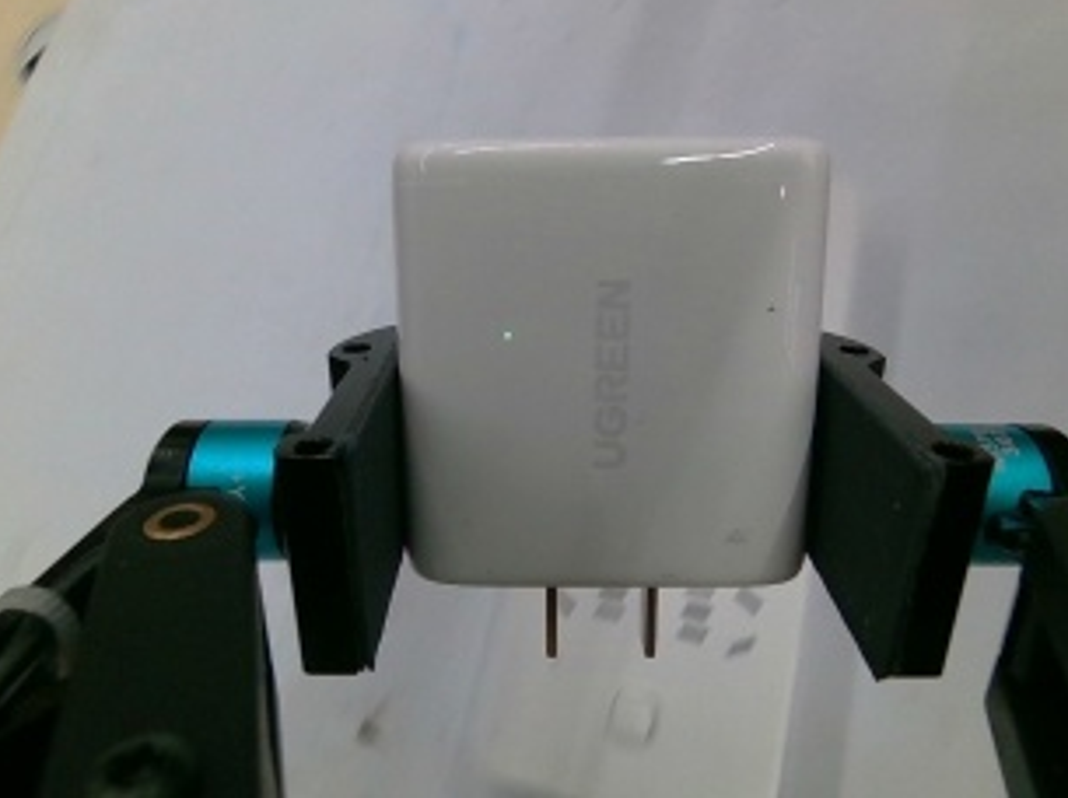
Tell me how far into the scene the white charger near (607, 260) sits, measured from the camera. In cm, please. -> It's roughly 8.6 centimetres from the lens.
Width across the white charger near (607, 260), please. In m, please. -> Probably around 0.049 metres.
